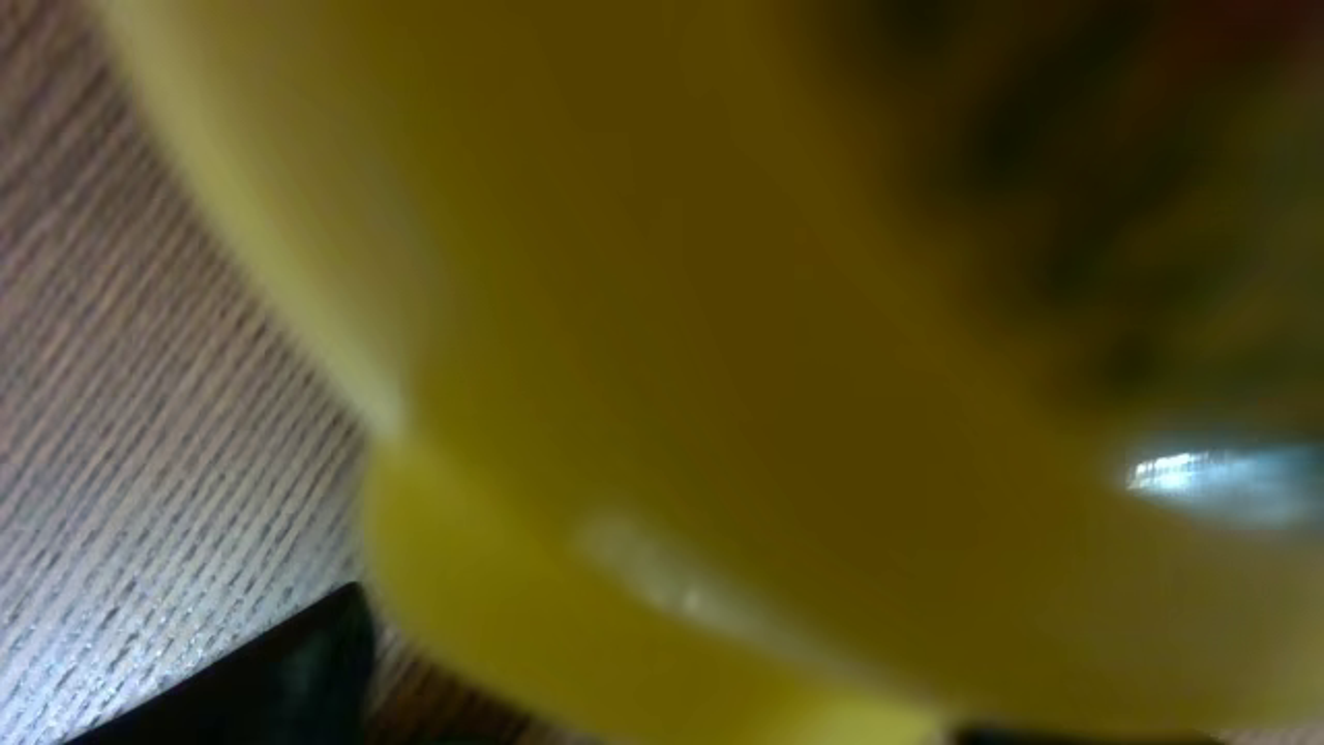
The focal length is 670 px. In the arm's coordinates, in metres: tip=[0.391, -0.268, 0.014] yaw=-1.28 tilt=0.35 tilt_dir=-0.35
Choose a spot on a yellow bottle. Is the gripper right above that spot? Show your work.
Yellow bottle: at (751, 516)
Spot straight below the gripper: (636, 573)
Gap right in the image ≈ 0.018 m
Gap up in the image ≈ 0.009 m
Image right, in the arm's axes = (cos(yaw), sin(yaw)) = (cos(-1.28), sin(-1.28)) = (0.287, -0.958)
Image up, in the arm's axes = (-sin(yaw), cos(yaw)) = (0.958, 0.287)
Move = gap right · image right + gap up · image up = 0.018 · (0.287, -0.958) + 0.009 · (0.958, 0.287) = (0.014, -0.015) m
Target = tip + move = (0.391, -0.268) + (0.014, -0.015) = (0.405, -0.283) m
Length of the move = √(0.014² + (-0.015)²) = 0.021 m
Lined up (within 0.02 m)? 0.021 ≥ 0.02, so no
